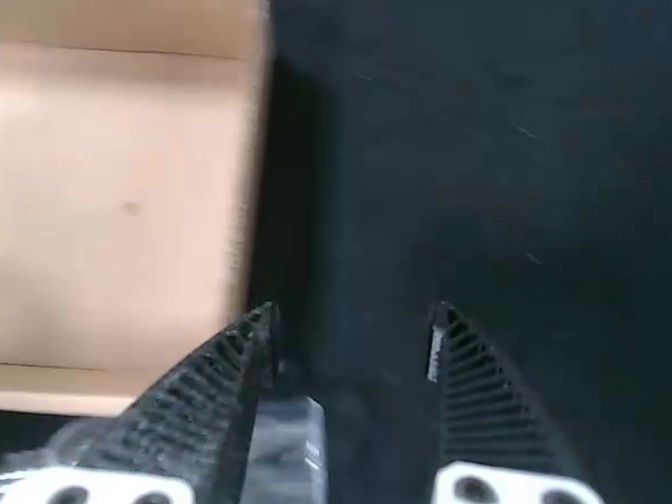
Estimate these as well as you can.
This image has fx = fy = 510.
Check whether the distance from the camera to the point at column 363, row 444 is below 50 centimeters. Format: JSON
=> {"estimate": true}
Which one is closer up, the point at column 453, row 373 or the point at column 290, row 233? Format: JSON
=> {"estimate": "point at column 453, row 373"}
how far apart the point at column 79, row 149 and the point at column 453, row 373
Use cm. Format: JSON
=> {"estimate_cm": 18.9}
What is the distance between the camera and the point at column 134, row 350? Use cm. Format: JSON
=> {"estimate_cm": 20.9}
